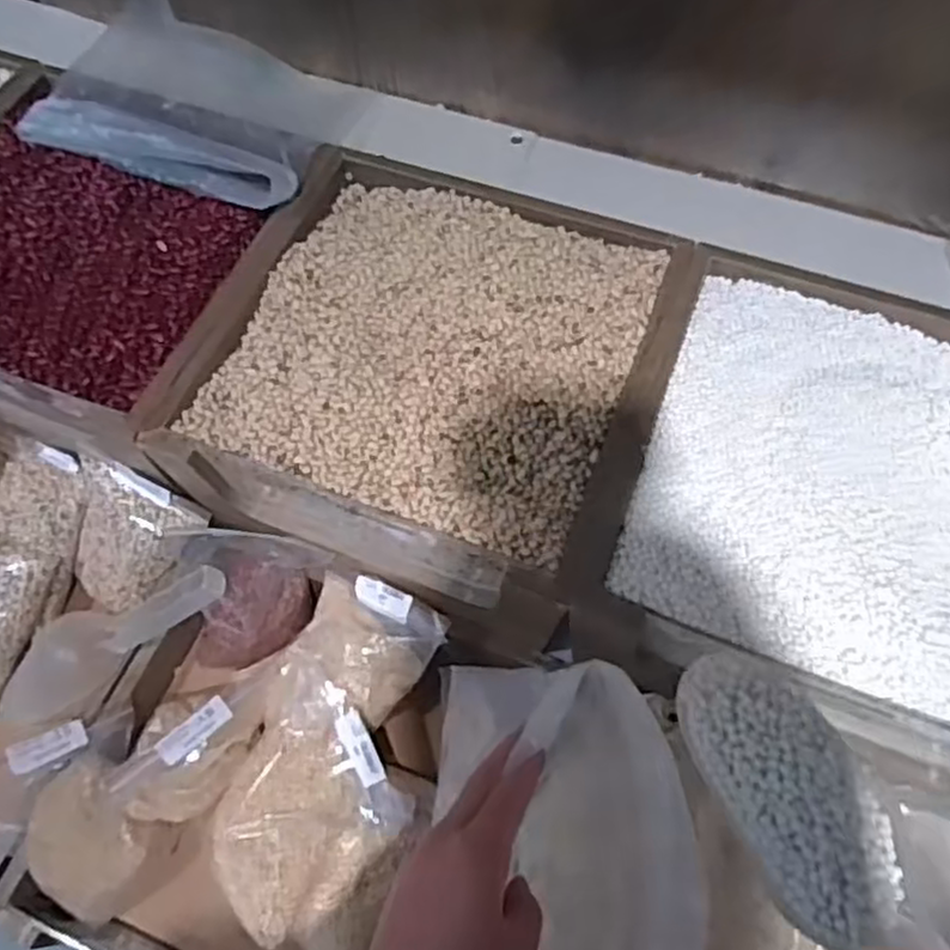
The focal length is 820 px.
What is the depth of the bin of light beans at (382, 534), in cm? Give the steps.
Endpoints: (137, 401), (613, 555)
Actual size ≈ 41.5 cm
Apparent size = √((613 − 137)² + (555 − 401)²) = 500 px
Distance from the camera = focal length × actual size ÷ apparent size = 820 × 41.5 ÷ 500 = 68.1 cm
